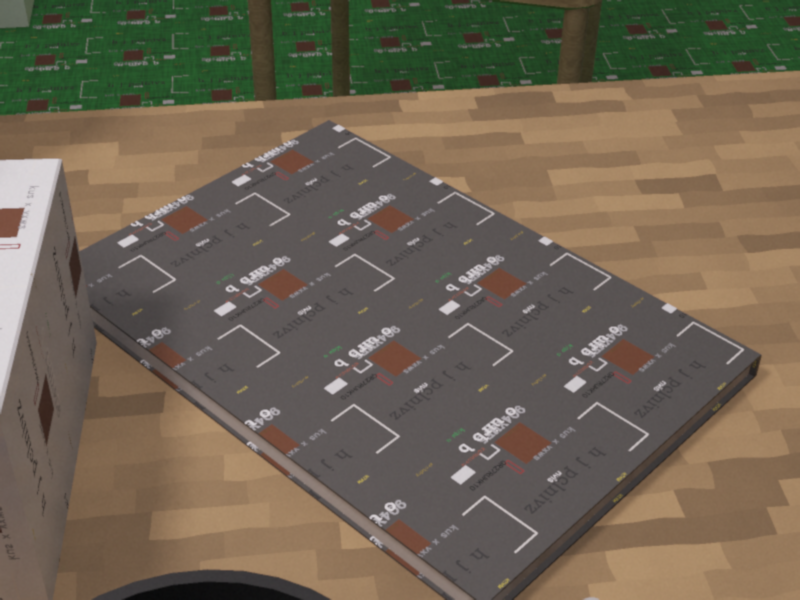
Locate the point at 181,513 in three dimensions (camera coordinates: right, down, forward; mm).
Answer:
(-67, 65, 391)

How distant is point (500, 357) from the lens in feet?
1.412

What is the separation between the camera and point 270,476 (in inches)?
15.85

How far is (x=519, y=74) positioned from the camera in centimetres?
218.1

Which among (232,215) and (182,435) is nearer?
(182,435)

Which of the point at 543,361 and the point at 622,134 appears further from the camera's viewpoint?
the point at 622,134

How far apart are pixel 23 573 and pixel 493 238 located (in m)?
0.215

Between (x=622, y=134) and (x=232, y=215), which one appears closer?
(x=232, y=215)

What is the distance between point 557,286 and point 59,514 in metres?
0.191

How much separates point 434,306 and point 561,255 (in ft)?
0.185

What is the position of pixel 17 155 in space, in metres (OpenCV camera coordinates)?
(-0.162, -0.061, 0.540)

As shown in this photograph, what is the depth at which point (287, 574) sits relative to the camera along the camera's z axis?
37.3 cm

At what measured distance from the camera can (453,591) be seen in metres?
0.365

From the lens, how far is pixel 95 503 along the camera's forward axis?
0.393 meters

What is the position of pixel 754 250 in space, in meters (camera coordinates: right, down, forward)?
(0.138, -0.019, 0.495)

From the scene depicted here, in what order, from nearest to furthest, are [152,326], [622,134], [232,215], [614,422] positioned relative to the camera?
[614,422]
[152,326]
[232,215]
[622,134]

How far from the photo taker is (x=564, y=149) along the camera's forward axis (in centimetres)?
54.8

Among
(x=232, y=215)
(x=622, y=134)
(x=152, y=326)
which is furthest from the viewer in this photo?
(x=622, y=134)

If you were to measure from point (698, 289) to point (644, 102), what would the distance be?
0.133m

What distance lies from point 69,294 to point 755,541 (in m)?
0.226

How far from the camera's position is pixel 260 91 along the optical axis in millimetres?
1601

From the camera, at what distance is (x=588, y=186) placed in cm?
52.7

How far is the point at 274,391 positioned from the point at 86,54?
192.4cm
